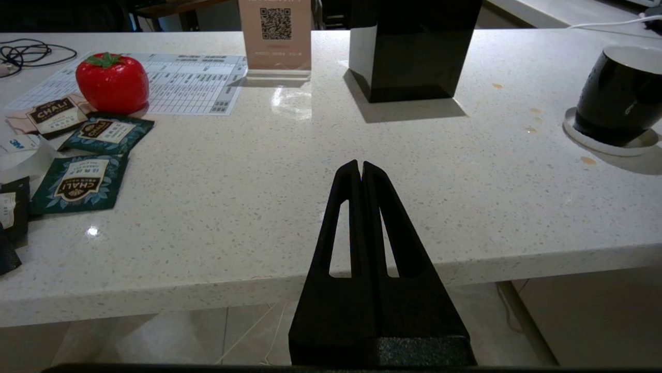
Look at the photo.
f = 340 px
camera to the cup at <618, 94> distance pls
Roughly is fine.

375 mm

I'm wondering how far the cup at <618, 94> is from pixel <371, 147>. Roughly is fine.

284 mm

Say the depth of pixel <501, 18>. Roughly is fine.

1091 mm

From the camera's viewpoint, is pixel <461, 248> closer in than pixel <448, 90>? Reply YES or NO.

YES

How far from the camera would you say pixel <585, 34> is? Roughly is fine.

756 mm

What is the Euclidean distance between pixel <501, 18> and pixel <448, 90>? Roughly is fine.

817 mm

